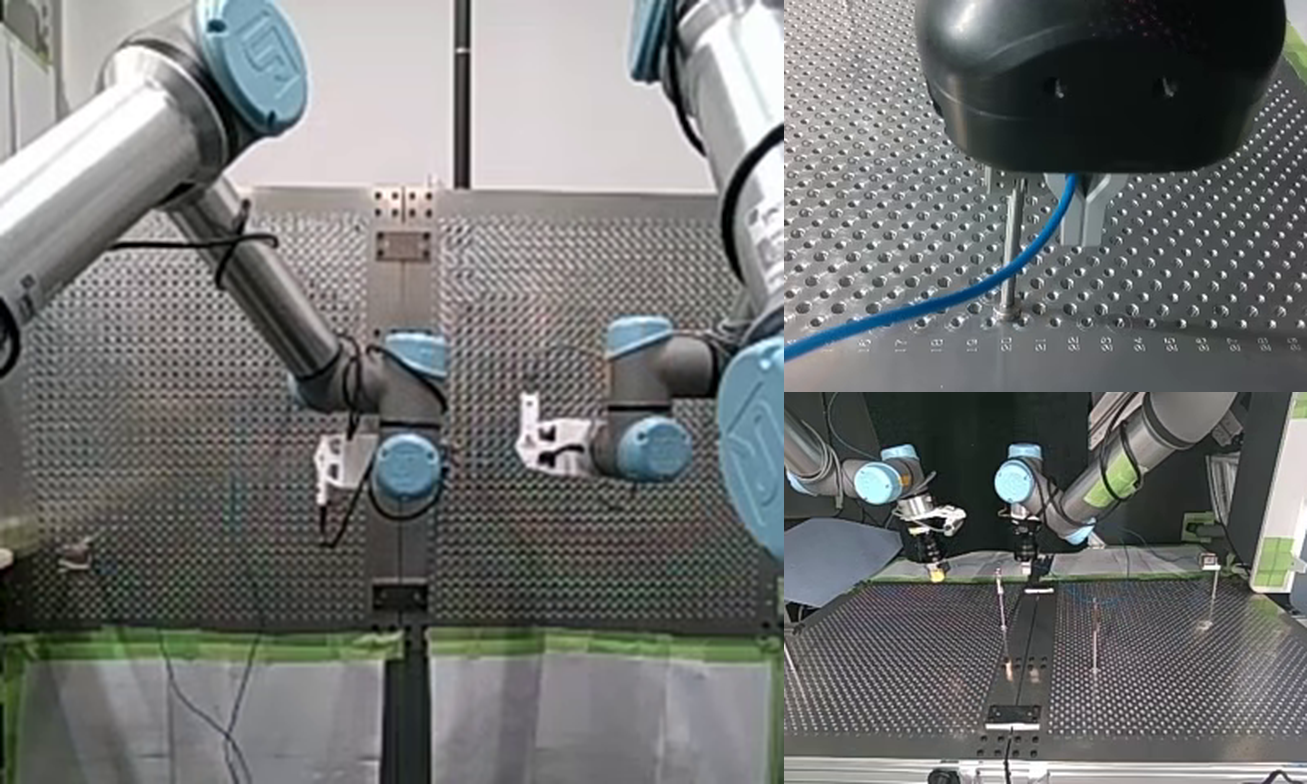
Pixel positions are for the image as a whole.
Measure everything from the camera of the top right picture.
Query: I need to know if the thin metal post at pixel column 1013, row 245 is closer than 210 mm to the camera. Answer yes or no.
Result: no
Query: What's nearer the camera in this picture, the surface at column 1036, row 328 or the surface at column 837, row 206?
Result: surface at column 1036, row 328
Query: depth from camera for the surface at column 895, row 217
In millimeters, please. Leave out the unit.
Result: 361
Query: Which has the lower depth value, the surface at column 1045, row 278 or the surface at column 873, row 133?
Result: surface at column 1045, row 278
